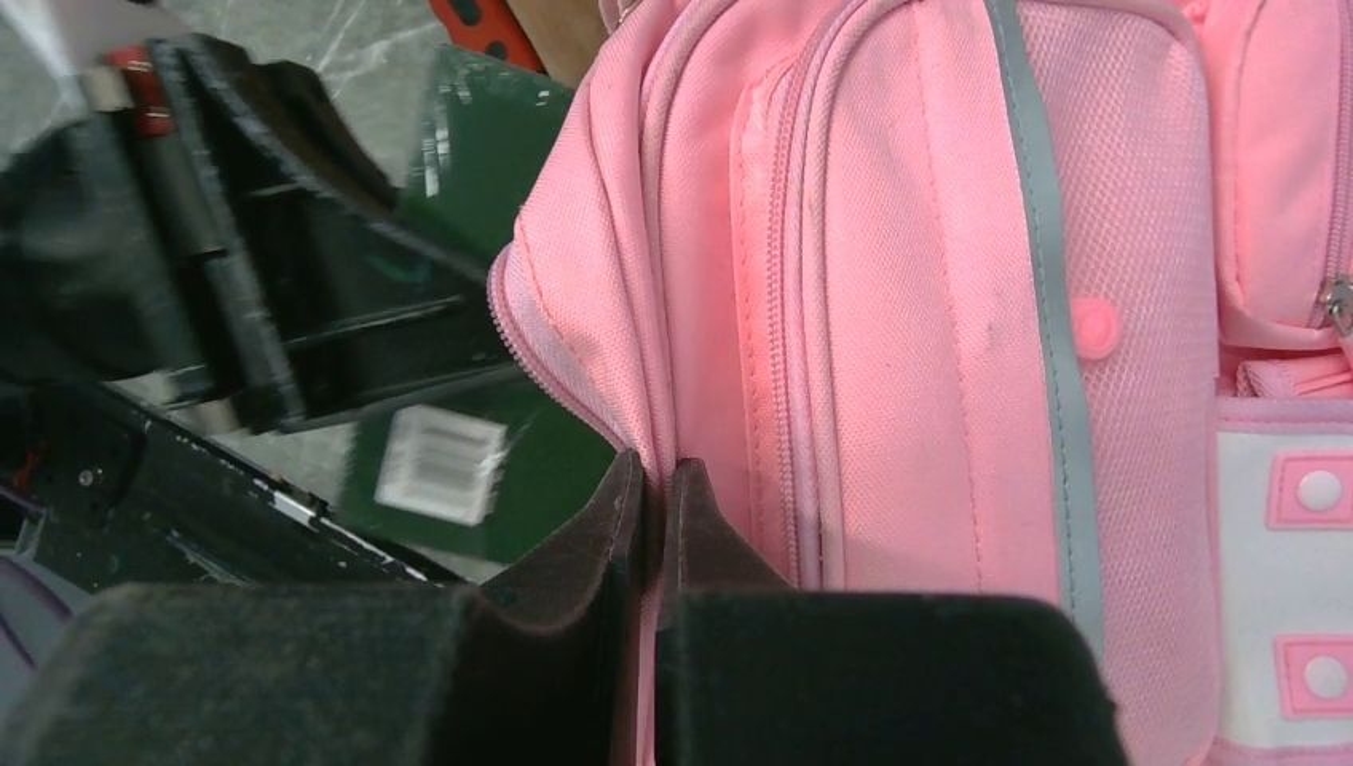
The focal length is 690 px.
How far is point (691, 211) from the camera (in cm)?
14.5
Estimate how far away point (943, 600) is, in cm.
3.3
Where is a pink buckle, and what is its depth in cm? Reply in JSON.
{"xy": [1312, 474], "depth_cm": 15.2}
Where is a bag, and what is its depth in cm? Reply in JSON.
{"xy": [852, 286], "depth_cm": 13.9}
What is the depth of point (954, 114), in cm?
14.2
